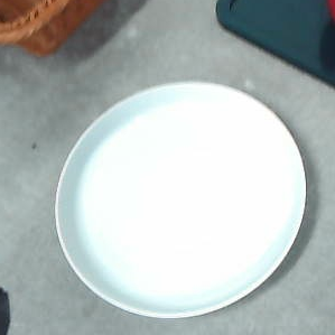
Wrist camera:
Q1. Before I do anything, I need to know how wide the plate seen at column 180, row 197 is. Answer in centimeters.
A1. ~18.8 cm

Q2. Camera distance of the plate seen at column 180, row 197? Answer in centimeters.
A2. ~38.4 cm

